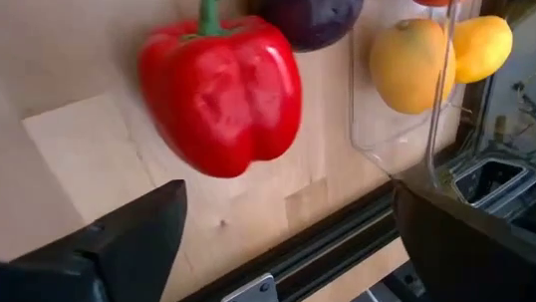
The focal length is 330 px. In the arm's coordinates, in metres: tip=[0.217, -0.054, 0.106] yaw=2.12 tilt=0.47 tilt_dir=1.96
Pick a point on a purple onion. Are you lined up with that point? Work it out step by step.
Purple onion: pixel (314, 0)
Spot straight below the gripper: (237, 144)
Offset right in the picture: about 0.055 m
Offset up in the picture: about 0.060 m
Picture right, in the arm's axes = (cos(yaw), sin(yaw)) = (cos(2.12), sin(2.12)) = (-0.522, 0.853)
Picture up, in the arm's axes = (-sin(yaw), cos(yaw)) = (-0.853, -0.522)
Move = offset right * picture right + offset up * picture up = 0.055 * (-0.522, 0.853) + 0.060 * (-0.853, -0.522) = (-0.080, 0.016) m
New position = tip + move = (0.217, -0.054) + (-0.080, 0.016) = (0.137, -0.038) m
Distance to move = sqrt((-0.080)^2 + 0.016^2) = 0.082 m
Lined up (within 0.02 m)? 0.082 >= 0.02, so no
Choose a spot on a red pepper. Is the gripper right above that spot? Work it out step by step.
Red pepper: pixel (221, 90)
Spot straight below the gripper: (237, 144)
Offset right in the picture: about -0.006 m
Offset up in the picture: about 0.026 m
Picture right, in the arm's axes = (cos(yaw), sin(yaw)) = (cos(2.12), sin(2.12)) = (-0.522, 0.853)
Picture up, in the arm's axes = (-sin(yaw), cos(yaw)) = (-0.853, -0.522)
Move = offset right * picture right + offset up * picture up = -0.006 * (-0.522, 0.853) + 0.026 * (-0.853, -0.522) = (-0.019, -0.019) m
New position = tip + move = (0.217, -0.054) + (-0.019, -0.019) = (0.198, -0.073) m
Distance to move = sqrt((-0.019)^2 + (-0.019)^2) = 0.027 m
Lined up (within 0.02 m)? 0.027 >= 0.02, so no
